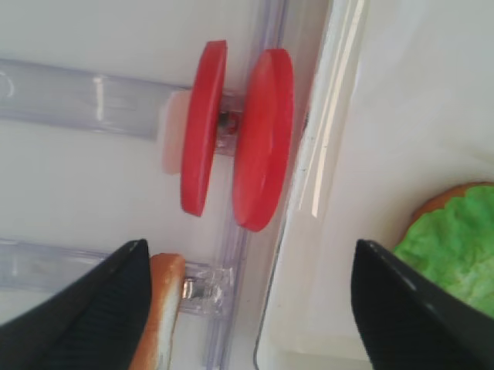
If the arm was aimed at the green lettuce leaf at pixel (448, 246) but stopped at the tomato slice at pixel (265, 134), on which side of its target did it miss, left or right?
Answer:
left
From the camera's view, would pushing the tomato slice at pixel (265, 134) on its left side make it slide toward the green lettuce leaf at pixel (448, 246)?
Answer:
yes
Assuming they are the same real size, which would fill less of this camera's frame, the tomato slice at pixel (265, 134) or the green lettuce leaf at pixel (448, 246)?
Answer:
the green lettuce leaf
